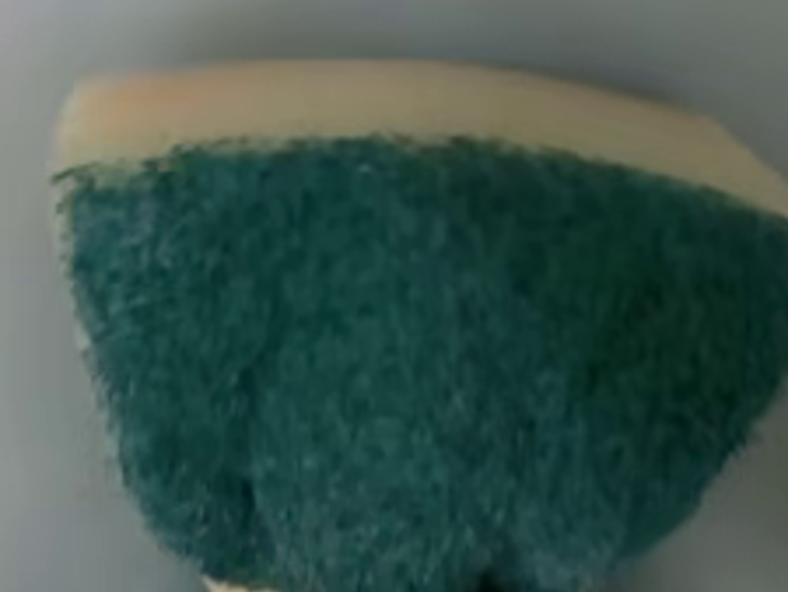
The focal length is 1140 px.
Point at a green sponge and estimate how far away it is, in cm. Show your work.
Position in the image: (453, 334)
Edge pixels: (112, 417), (776, 392)
Apparent size = sqrt((776 - 112)^2 + (417 - 392)^2) = 664 px
Physical size: about 5.3 cm
Distance = focal length * physical size / apparent size = 1140 * 5.3 / 664 = 9.1 cm
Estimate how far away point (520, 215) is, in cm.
8.5
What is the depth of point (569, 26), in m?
0.107
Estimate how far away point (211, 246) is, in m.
0.084
